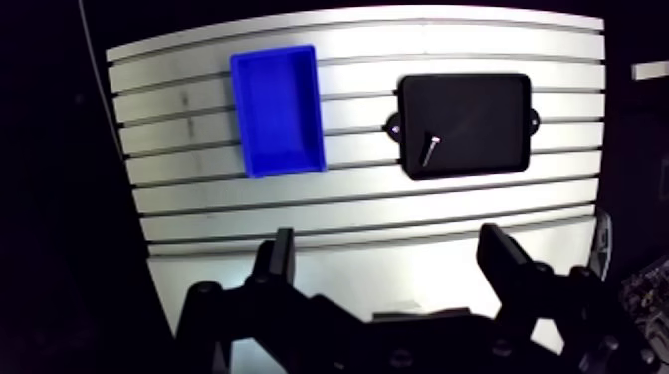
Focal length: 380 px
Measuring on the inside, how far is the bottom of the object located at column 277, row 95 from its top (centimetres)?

7.0

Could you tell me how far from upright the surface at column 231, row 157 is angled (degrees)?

90

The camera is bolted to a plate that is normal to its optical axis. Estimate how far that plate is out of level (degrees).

18

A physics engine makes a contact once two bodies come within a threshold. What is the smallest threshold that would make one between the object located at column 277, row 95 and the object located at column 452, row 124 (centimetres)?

10.7

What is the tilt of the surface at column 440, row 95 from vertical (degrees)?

88

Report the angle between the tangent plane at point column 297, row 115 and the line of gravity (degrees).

88

